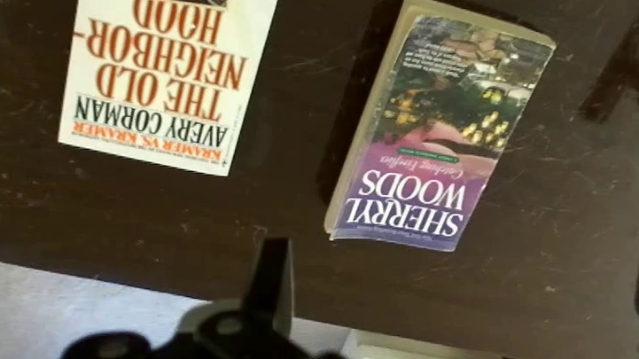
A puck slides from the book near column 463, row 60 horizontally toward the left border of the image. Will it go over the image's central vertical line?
yes

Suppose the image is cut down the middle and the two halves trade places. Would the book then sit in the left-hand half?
yes

